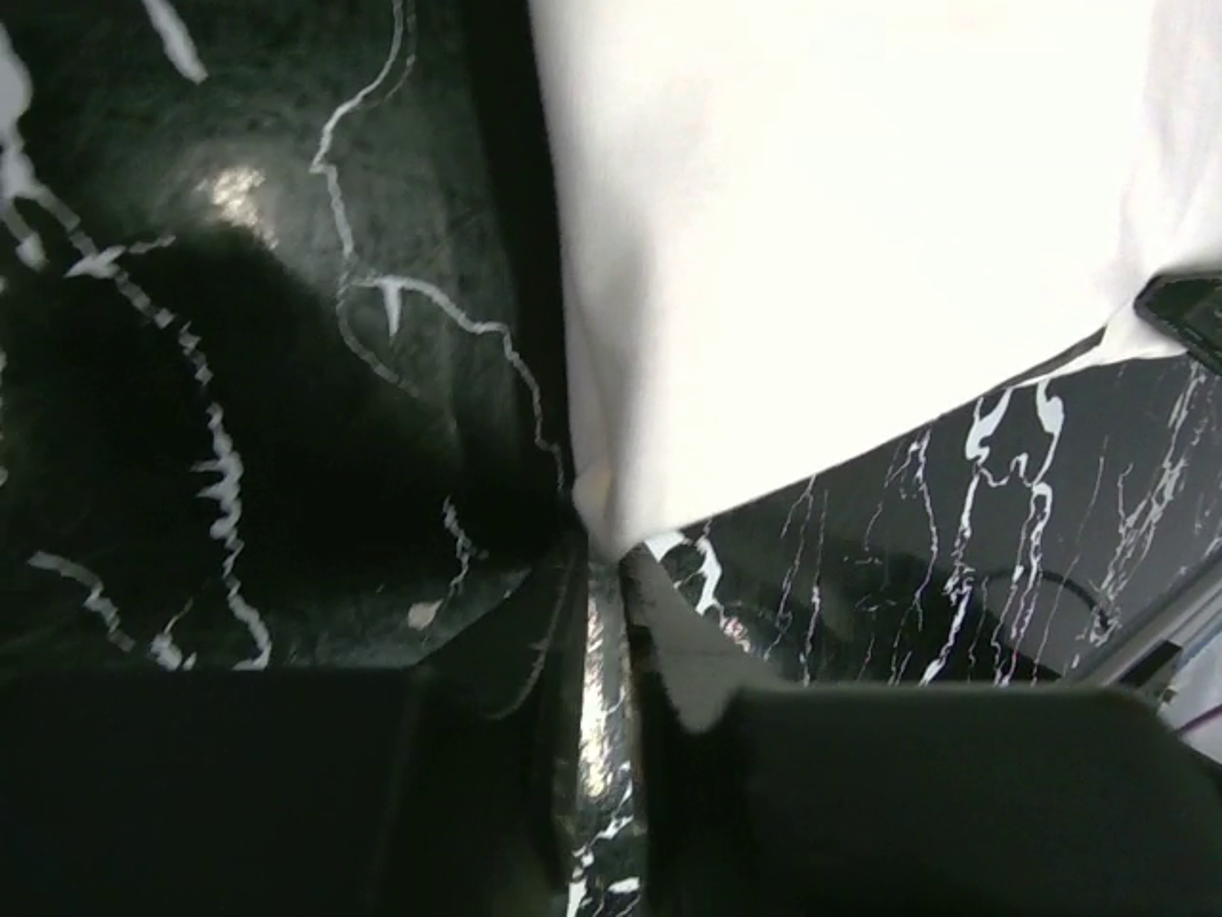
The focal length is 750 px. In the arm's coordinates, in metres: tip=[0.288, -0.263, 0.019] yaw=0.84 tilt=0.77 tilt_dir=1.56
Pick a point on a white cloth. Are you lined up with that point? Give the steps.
White cloth: pixel (846, 211)
Spot straight below the gripper: (604, 562)
Error right in the picture: about 0.044 m
Error up in the picture: about 0.066 m
Picture right, in the arm's axes = (cos(yaw), sin(yaw)) = (cos(0.84), sin(0.84)) = (0.667, 0.745)
Picture up, in the arm's axes = (-sin(yaw), cos(yaw)) = (-0.745, 0.667)
Move = error right * picture right + error up * picture up = 0.044 * (0.667, 0.745) + 0.066 * (-0.745, 0.667) = (-0.020, 0.077) m
Goal = tip + move = (0.288, -0.263) + (-0.020, 0.077) = (0.268, -0.186) m
Distance to move = sqrt((-0.020)^2 + 0.077^2) = 0.080 m
Lined up (within 0.02 m)? 0.080 >= 0.02, so no
